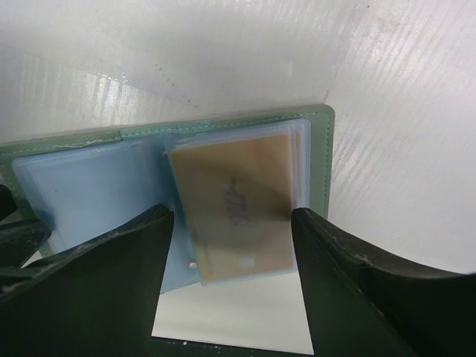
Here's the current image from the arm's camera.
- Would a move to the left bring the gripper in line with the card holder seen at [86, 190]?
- yes
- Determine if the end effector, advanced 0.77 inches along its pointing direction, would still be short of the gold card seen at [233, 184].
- no
